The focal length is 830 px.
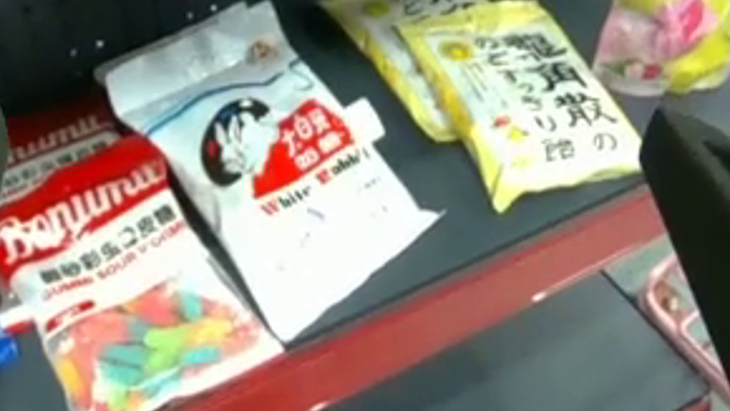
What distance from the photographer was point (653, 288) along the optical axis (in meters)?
0.991

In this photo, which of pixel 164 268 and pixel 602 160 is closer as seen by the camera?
pixel 164 268

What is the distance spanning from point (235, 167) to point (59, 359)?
0.520 feet

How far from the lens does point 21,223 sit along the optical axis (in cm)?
47.9

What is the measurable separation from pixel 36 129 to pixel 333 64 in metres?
0.236

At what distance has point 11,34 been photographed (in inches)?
22.14

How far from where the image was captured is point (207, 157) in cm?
52.2

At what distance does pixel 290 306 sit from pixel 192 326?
2.42 inches

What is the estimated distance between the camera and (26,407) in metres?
0.446

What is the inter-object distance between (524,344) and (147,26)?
586 mm

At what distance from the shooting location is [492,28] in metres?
0.667

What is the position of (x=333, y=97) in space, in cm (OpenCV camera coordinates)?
(-2.4, -7.5, 57.6)

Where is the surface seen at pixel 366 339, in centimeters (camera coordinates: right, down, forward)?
(-0.1, 8.3, 52.0)

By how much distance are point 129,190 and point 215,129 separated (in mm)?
74

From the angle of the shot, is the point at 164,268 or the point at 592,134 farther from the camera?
the point at 592,134

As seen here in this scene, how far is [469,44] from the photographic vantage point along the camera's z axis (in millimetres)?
648

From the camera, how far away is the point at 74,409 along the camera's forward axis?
444mm

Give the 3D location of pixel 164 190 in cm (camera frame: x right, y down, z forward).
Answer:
(-12.4, -0.9, 49.5)

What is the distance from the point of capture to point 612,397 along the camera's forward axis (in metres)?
0.959

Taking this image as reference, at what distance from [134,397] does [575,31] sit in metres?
0.472

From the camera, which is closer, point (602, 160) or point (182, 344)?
point (182, 344)
